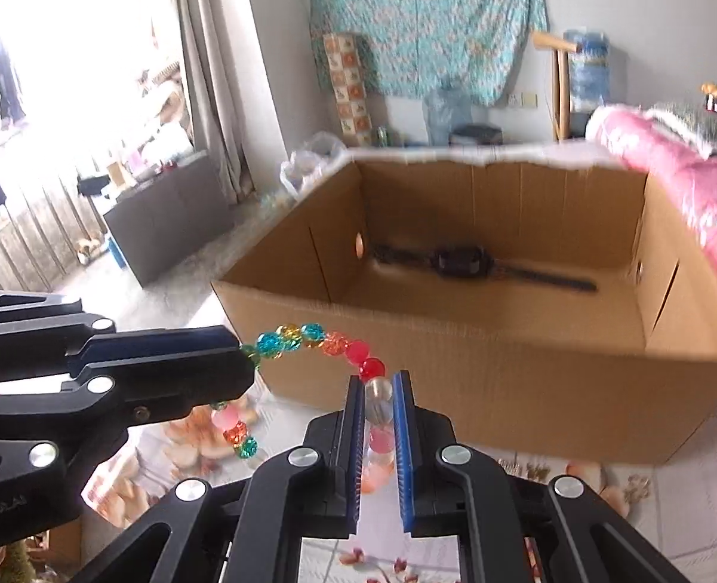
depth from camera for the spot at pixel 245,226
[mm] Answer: about 1695mm
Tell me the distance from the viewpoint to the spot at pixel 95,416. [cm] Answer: about 6.4cm
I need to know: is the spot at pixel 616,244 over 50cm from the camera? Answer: nope
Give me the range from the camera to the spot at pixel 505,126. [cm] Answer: about 187.3cm
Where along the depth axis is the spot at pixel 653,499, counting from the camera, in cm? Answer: about 14.5cm
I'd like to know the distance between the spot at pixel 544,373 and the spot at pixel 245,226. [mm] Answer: about 1705mm
